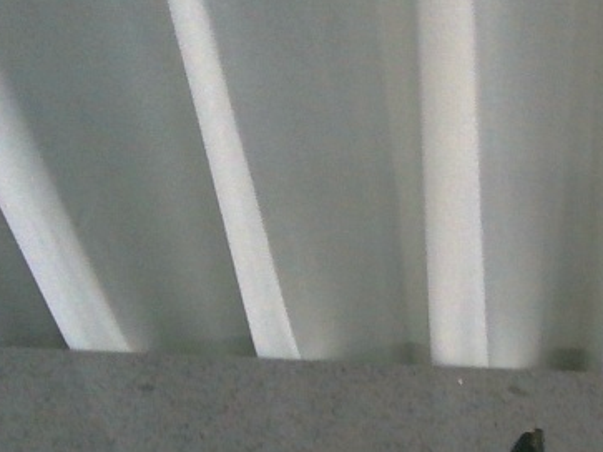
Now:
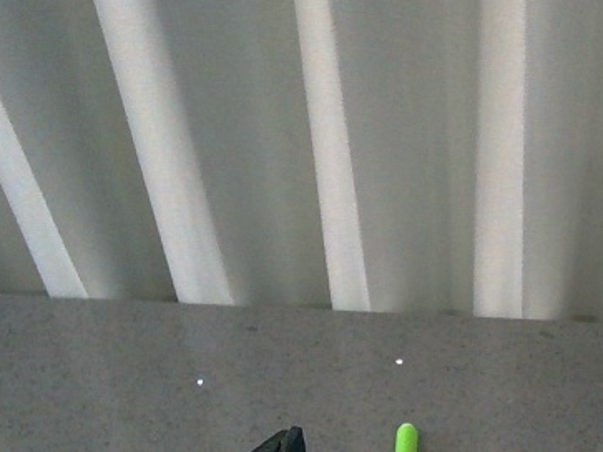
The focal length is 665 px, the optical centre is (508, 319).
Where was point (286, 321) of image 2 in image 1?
[192, 375]
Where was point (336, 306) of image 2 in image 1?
[259, 352]
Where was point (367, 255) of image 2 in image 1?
[288, 295]
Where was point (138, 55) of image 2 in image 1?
out of view
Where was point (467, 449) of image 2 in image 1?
out of view
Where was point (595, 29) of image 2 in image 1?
[574, 0]
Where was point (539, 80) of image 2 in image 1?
[497, 72]
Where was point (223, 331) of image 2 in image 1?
[110, 391]
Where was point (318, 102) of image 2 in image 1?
[201, 104]
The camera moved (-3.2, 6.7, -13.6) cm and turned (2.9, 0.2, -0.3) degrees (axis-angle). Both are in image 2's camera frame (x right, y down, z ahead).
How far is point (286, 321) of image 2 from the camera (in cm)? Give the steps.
Match in image 1: (192, 375)
Lens distortion: small
Corrected for the turn = (192, 375) rotated by (-2.9, -0.2, 0.3) degrees = (187, 408)
Shift in x = 187 - 286 = -99 px
Pixels from centre = 187 - 508 = -321 px
Depth = (focal length * move right - pixels from centre * move ahead) / shift = (665 * (-3.2) - (-321) * (-13.6)) / (-99) = (-2128 - 4365.6) / (-99) = -6493.6 / (-99) = 65.6 cm
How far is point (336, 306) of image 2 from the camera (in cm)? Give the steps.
Match in image 1: (259, 352)
Lens distortion: small
Corrected for the turn = (259, 352) rotated by (-2.9, -0.2, 0.3) degrees = (255, 385)
Shift in x = 255 - 336 = -81 px
Pixels from centre = 255 - 508 = -253 px
Depth = (focal length * move right - pixels from centre * move ahead) / shift = (665 * (-3.2) - (-253) * (-13.6)) / (-81) = (-2128 - 3440.8) / (-81) = -5568.8 / (-81) = 68.8 cm
